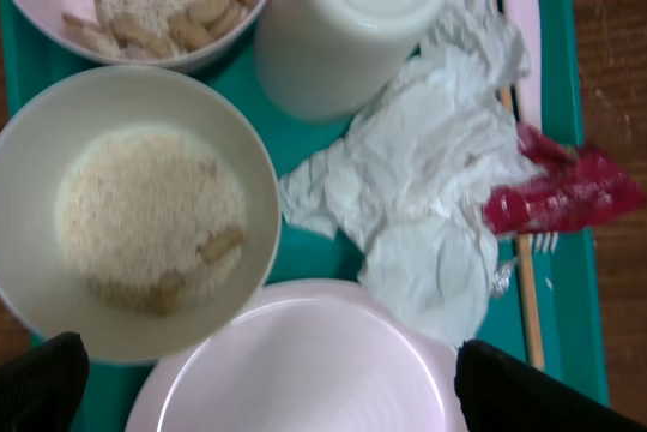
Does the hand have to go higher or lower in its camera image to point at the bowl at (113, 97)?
up

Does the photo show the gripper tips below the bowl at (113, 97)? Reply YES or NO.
YES.

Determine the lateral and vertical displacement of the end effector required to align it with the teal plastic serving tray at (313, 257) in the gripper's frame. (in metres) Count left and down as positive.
-0.022, 0.042

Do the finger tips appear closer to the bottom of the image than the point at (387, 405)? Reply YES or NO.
NO.

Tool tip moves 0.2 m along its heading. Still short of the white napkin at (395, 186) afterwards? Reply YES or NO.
NO.

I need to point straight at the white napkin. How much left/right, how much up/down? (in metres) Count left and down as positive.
-0.059, -0.003

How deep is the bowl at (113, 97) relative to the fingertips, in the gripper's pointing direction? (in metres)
0.103

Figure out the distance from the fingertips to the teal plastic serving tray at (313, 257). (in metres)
0.121

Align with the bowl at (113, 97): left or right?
left

